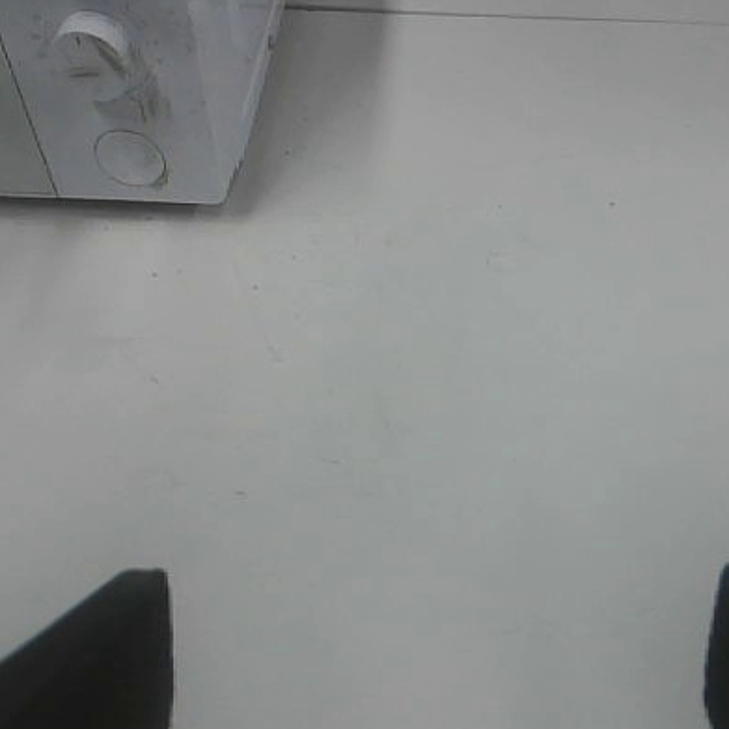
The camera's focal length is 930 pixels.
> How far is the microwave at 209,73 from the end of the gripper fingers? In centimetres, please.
41.4 centimeters.
